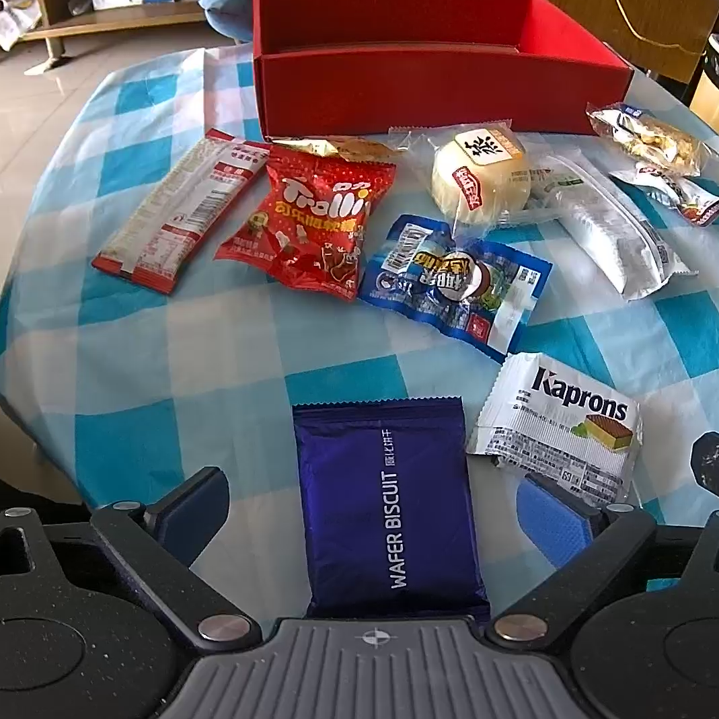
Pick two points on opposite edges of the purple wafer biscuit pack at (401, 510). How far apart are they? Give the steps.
Physical span ≈ 7.3 cm
Endpoints: (303, 517), (472, 505)
Span in pixels = √((472 - 303)² + (517 - 505)²) = 169 px
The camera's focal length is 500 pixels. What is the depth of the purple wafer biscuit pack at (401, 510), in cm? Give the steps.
Depth = focal length · physical span / span in pixels = 500 · 7.3 / 169 = 21.6 cm
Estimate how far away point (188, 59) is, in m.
0.39
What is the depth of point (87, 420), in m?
0.22
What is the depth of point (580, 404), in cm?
22.7
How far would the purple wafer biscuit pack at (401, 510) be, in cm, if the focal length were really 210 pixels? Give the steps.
Depth = focal length · physical span / span in pixels = 210 · 7.3 / 169 = 9.1 cm
